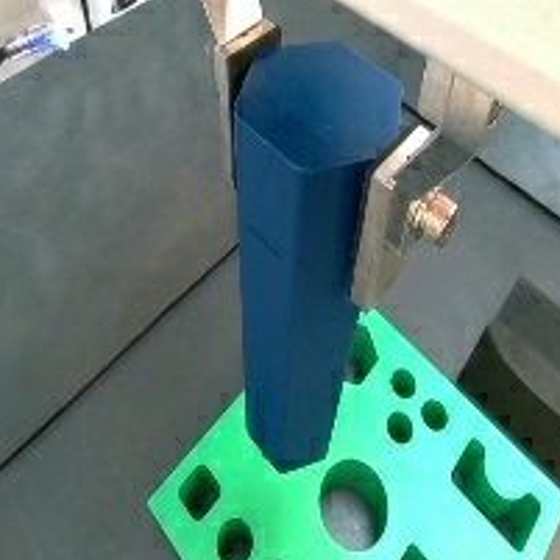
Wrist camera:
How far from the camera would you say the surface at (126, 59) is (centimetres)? 46.6 cm
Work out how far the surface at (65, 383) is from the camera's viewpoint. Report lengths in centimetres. 39.8 cm
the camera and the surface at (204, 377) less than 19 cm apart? Nope
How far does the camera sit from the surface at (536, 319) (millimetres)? 435 mm
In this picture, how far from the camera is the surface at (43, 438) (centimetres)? 39.0 cm
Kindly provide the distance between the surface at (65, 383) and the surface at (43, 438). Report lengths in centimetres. 4.2 cm
